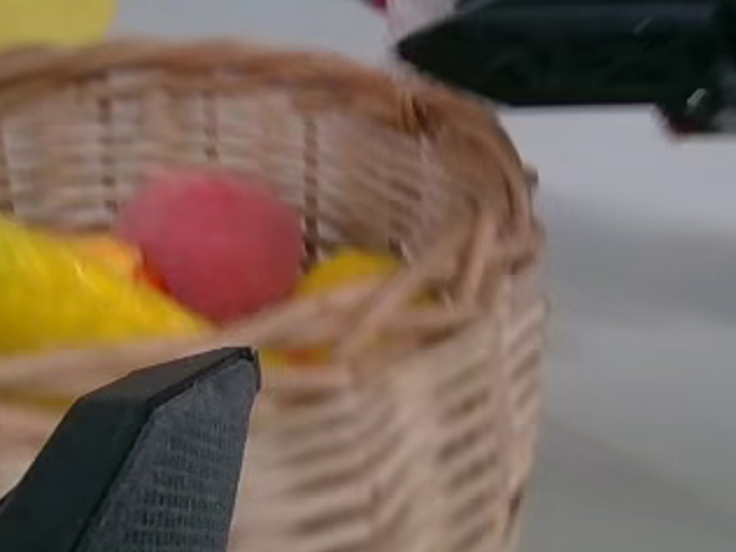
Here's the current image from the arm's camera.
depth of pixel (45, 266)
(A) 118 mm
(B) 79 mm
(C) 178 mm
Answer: (C) 178 mm
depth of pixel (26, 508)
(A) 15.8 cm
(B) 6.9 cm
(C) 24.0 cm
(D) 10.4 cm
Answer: (B) 6.9 cm
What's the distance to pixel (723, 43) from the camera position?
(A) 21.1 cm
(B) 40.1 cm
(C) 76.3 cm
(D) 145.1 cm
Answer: (A) 21.1 cm
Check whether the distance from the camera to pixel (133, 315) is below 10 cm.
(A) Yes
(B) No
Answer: (B) No
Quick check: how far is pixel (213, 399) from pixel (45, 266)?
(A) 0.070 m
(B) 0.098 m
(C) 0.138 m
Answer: (B) 0.098 m
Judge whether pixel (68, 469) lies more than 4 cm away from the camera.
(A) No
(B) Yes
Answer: (B) Yes
